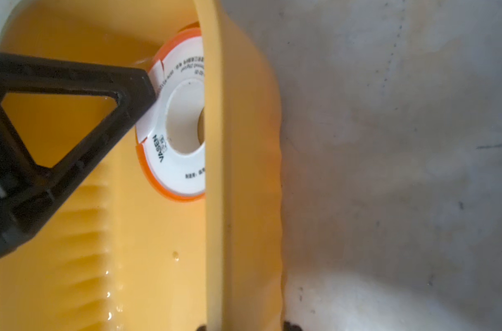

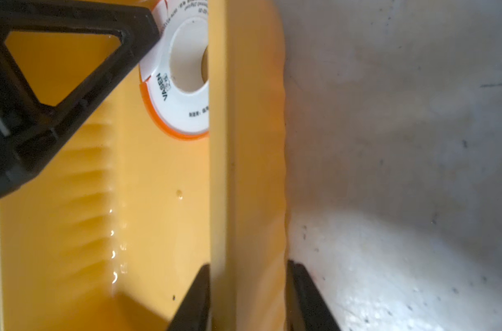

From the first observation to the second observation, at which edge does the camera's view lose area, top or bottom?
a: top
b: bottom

a

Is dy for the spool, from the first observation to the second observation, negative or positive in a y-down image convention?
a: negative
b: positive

a

